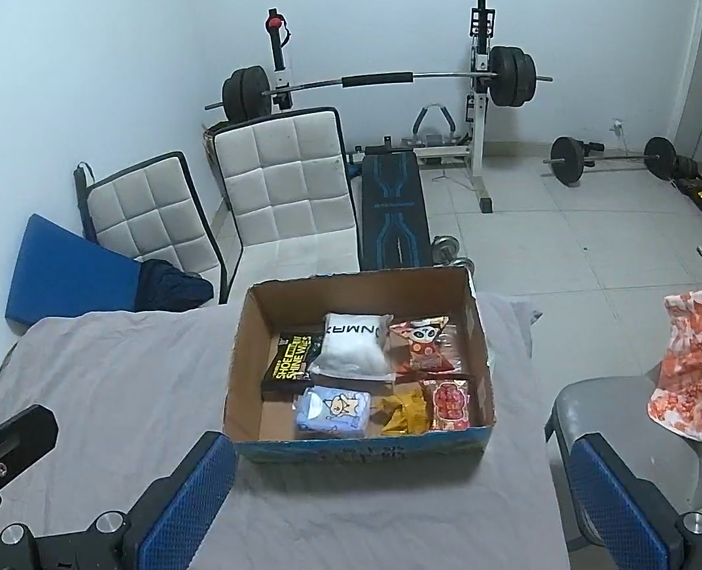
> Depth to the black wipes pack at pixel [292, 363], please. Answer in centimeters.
61.1
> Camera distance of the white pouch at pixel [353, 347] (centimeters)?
58.3
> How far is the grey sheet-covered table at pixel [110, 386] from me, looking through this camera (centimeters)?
67.2
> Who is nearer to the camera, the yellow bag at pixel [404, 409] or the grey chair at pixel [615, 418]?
yellow bag
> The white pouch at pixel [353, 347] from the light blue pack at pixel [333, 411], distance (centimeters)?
9.9
